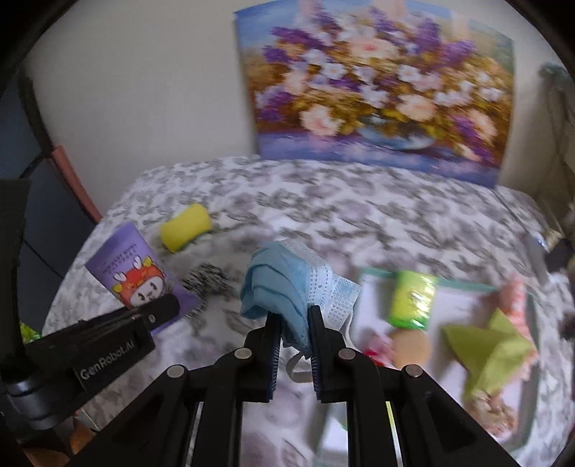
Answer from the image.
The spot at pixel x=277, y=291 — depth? approximately 106 mm
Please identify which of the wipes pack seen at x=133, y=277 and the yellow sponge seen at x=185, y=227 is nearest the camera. the wipes pack
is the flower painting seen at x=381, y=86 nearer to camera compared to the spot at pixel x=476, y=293 no
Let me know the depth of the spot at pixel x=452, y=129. approximately 307 mm
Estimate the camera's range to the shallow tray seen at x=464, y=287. approximately 221 mm
